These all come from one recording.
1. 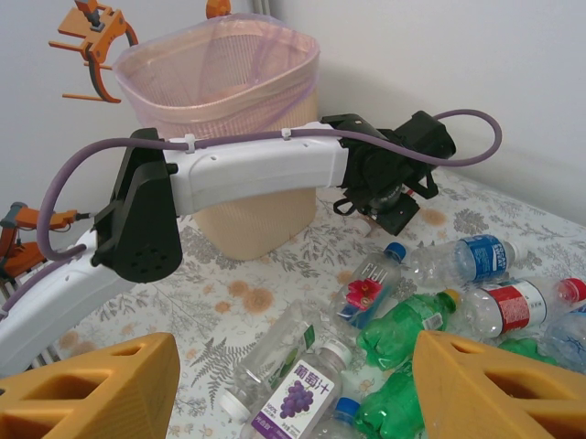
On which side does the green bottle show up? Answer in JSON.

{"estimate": "right"}

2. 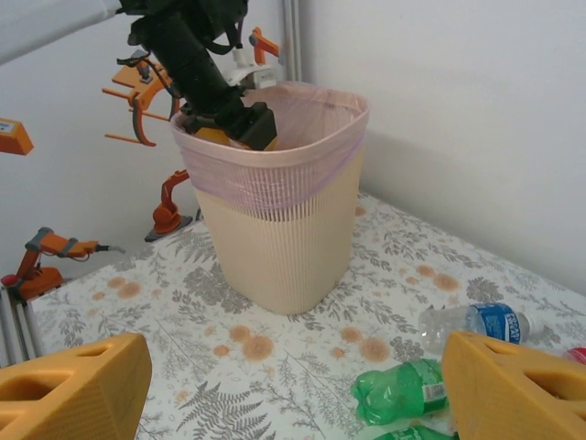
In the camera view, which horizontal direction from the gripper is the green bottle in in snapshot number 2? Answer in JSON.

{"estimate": "right"}

